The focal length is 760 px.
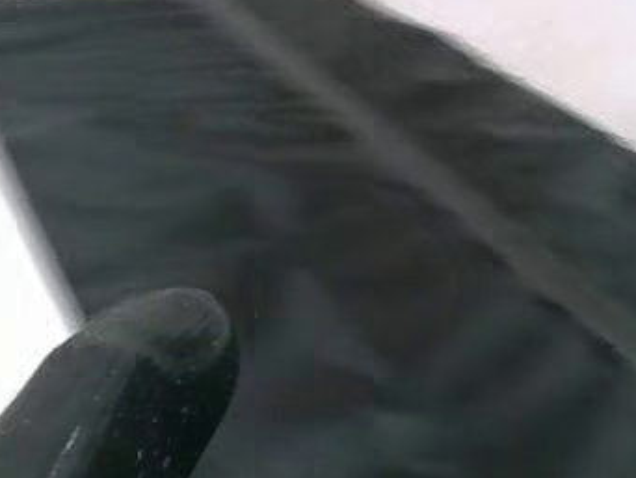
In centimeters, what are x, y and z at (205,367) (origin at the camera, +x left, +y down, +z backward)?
(1.2, 1.4, -8.5)

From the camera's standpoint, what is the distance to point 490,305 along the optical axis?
25.5 centimetres

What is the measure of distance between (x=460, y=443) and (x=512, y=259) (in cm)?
9.0

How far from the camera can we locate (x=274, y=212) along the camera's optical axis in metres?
0.29

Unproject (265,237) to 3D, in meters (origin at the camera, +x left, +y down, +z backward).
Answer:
(0.019, -0.001, -0.282)

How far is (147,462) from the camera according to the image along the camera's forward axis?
0.07 meters

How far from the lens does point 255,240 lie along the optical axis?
0.28 metres

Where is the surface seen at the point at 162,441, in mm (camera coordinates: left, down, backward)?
(15, 20, -75)

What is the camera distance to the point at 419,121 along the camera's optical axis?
358 millimetres

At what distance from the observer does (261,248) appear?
10.87 inches

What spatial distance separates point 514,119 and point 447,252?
0.371ft

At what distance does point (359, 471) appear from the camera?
19.7 cm

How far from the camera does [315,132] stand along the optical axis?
1.146ft

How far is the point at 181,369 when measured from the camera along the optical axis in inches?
3.16

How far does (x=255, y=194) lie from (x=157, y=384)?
23.3 centimetres
